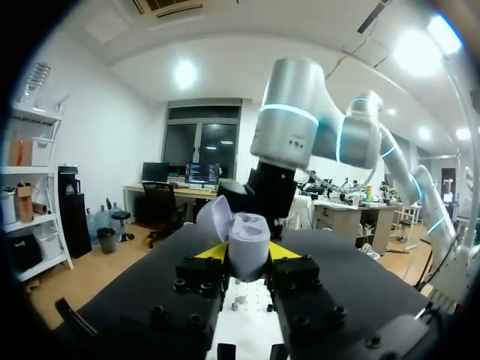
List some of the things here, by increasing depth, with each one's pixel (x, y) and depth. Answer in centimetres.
- plastic water bottle: [115, 224], 155.1 cm
- black stool: [121, 215], 159.9 cm
- black office chair: [160, 198], 166.0 cm
- wooden desk: [130, 192], 223.4 cm
- computer monitor: [151, 172], 238.8 cm
- computer monitor: [202, 173], 242.9 cm

